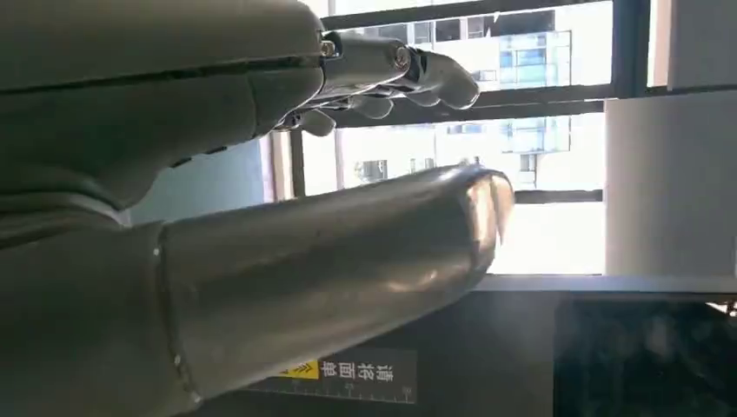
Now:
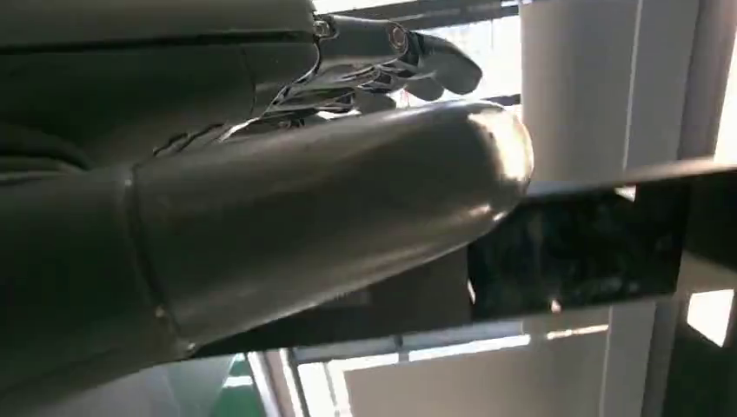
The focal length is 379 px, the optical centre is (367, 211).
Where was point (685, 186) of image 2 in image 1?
out of view
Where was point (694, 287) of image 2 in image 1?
out of view
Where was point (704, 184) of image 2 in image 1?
out of view
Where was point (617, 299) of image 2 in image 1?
out of view
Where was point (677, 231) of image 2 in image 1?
out of view
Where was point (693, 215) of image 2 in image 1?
out of view
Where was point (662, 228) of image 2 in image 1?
out of view
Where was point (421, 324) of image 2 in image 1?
out of view
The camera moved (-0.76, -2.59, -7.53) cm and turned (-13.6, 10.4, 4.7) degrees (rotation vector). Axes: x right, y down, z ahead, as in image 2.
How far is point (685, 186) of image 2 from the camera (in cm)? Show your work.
In image 1: out of view, so can't triangulate
Estimated depth ≈ 37.5 cm
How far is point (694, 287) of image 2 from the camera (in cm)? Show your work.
In image 1: out of view, so can't triangulate
Estimated depth ≈ 40.5 cm
